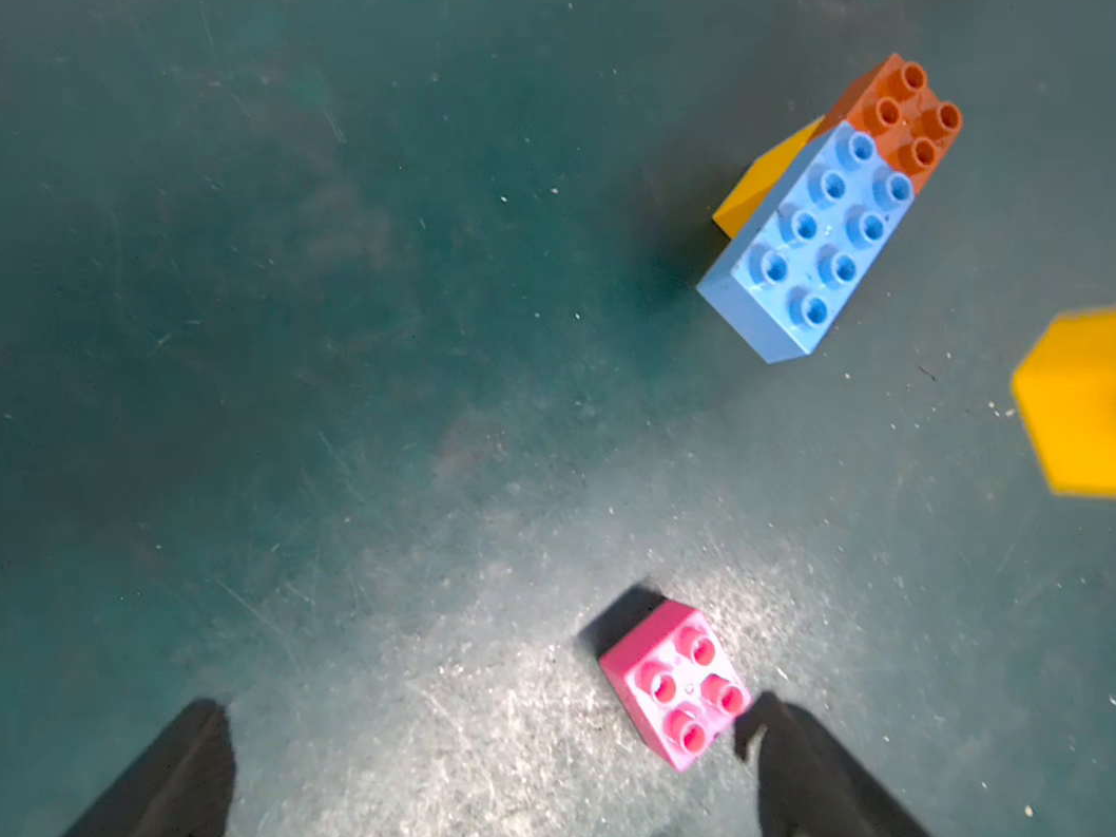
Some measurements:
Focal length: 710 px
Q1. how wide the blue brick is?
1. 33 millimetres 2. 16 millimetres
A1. 1. 33 millimetres

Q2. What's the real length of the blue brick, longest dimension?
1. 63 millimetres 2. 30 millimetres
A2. 1. 63 millimetres

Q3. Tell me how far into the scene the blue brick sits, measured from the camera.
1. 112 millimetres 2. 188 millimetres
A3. 2. 188 millimetres

